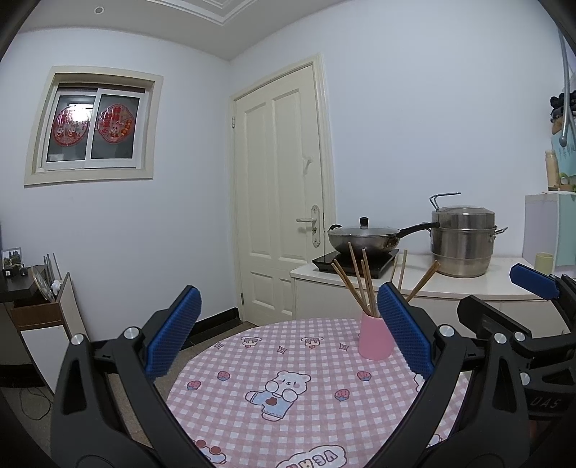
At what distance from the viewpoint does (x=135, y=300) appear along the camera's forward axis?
1216 mm

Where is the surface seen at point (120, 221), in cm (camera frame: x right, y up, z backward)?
(-112.9, 0.3, -117.0)

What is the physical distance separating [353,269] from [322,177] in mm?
689

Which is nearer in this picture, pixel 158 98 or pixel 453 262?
pixel 453 262

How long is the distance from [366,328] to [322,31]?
5.753 ft

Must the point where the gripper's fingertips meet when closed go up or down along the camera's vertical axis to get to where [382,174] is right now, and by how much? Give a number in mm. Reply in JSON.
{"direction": "up", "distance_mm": 281}

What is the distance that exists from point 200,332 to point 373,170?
5.723 ft

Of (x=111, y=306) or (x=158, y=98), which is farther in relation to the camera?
(x=158, y=98)

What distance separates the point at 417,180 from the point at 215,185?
1489mm

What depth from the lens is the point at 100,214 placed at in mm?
1056

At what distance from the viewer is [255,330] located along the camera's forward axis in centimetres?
54.0

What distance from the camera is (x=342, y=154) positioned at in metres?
1.193

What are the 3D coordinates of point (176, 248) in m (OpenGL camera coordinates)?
(-0.843, -0.197, -1.504)

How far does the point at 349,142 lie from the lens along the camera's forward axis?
3.802 ft

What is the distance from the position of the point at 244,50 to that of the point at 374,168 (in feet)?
5.648

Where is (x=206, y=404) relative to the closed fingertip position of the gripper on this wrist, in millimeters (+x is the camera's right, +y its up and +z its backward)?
(-141, -275, -132)

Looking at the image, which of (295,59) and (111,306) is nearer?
(111,306)

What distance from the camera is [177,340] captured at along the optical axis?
8.0 centimetres

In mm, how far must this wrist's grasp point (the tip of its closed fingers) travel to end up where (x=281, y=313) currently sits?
1590

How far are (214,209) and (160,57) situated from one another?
4.747 feet

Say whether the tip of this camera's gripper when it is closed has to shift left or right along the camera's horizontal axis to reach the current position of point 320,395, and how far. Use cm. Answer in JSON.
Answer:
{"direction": "right", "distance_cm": 5.4}

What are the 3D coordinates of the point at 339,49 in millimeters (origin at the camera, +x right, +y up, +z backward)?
(322, 1118, -1103)

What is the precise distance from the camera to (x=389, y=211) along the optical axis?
1.057 metres

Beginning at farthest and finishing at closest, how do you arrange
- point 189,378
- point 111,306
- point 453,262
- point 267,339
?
point 111,306 > point 453,262 > point 267,339 > point 189,378

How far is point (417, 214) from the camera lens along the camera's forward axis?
3.164 feet

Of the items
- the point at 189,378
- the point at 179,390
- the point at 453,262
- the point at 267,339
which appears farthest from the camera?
the point at 453,262

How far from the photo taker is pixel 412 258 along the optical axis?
0.910 meters
